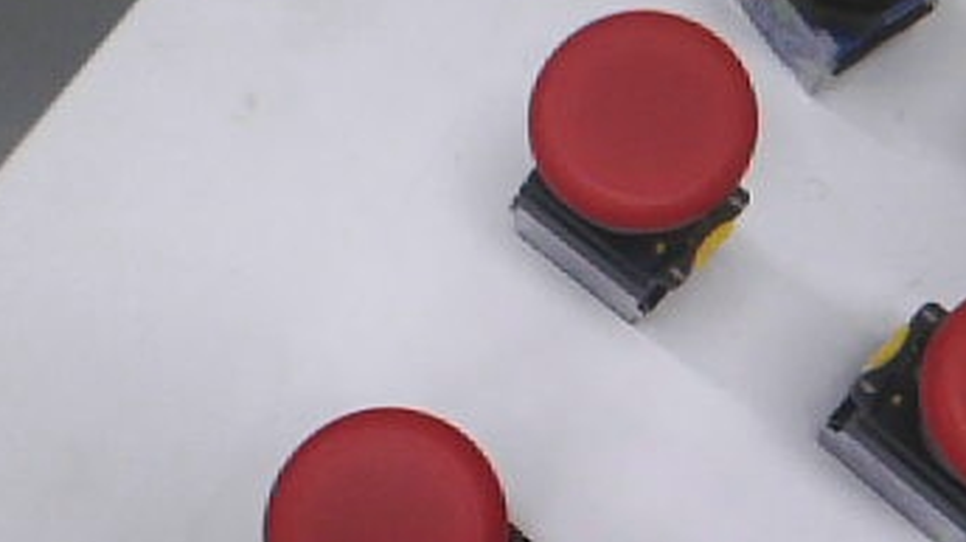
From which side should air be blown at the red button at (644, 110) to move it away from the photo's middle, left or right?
Left.
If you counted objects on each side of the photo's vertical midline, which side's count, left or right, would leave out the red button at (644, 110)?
Left.
